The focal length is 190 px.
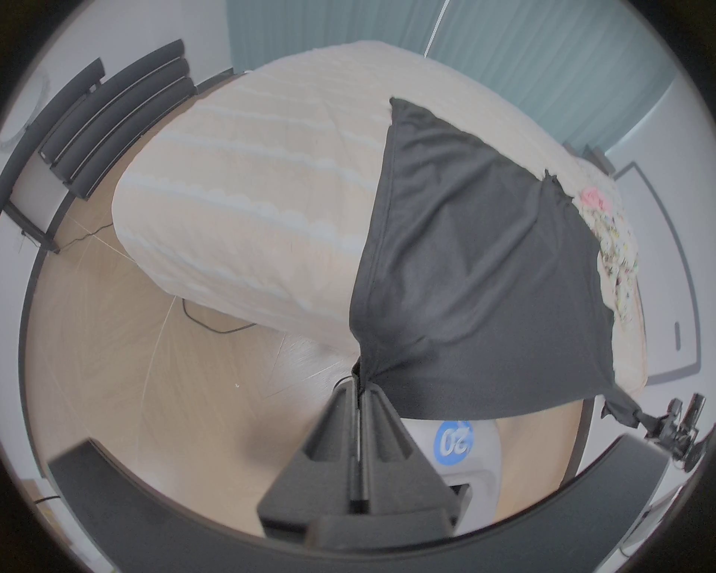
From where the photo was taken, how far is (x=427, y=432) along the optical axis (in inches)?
11.17

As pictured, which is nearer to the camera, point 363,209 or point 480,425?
point 363,209

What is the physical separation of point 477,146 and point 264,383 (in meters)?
0.740

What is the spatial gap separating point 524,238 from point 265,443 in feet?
2.448

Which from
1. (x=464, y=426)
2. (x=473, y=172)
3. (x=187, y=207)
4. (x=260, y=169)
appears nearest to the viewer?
(x=187, y=207)

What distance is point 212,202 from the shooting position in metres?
0.148

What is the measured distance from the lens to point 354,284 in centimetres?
16.3

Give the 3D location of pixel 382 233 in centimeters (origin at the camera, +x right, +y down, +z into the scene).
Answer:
(2.3, -4.8, 16.9)

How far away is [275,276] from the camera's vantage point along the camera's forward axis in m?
0.163

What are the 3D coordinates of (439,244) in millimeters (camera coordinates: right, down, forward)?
(82, -41, 180)

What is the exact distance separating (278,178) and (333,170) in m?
0.057

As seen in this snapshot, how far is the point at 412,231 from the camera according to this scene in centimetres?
17.4

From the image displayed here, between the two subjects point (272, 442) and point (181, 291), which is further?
point (272, 442)

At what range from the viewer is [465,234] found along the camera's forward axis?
0.188 meters

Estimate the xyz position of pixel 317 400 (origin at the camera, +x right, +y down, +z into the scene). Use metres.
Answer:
(-0.113, 0.324, 0.500)

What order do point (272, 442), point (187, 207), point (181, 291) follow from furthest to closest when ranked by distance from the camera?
point (272, 442)
point (181, 291)
point (187, 207)

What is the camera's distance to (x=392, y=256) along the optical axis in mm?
166

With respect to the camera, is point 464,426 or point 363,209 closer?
point 363,209

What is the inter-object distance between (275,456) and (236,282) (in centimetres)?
56.6

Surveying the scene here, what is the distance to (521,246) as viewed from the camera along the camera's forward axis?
0.677ft

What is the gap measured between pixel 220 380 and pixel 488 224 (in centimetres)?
70.0

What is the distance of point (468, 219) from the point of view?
19.4cm
